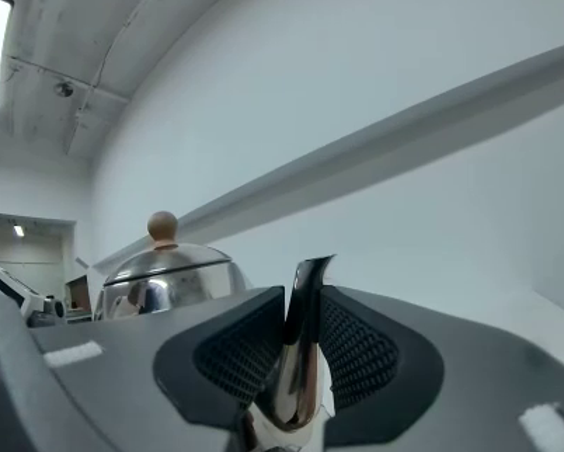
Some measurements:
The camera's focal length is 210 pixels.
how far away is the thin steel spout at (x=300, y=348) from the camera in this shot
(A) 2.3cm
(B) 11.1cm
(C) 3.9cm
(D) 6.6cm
B
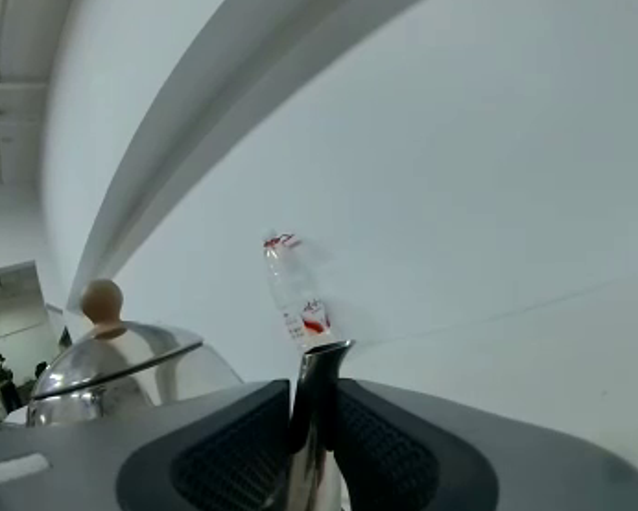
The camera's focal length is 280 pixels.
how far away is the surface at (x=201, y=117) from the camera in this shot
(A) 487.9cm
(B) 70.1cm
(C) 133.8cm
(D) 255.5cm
B
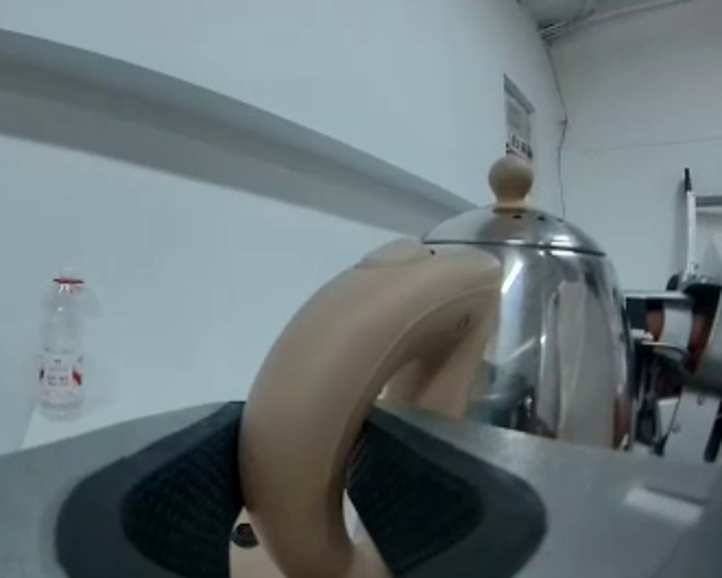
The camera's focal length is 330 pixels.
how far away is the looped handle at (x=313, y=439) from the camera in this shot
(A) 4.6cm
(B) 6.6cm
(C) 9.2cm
C
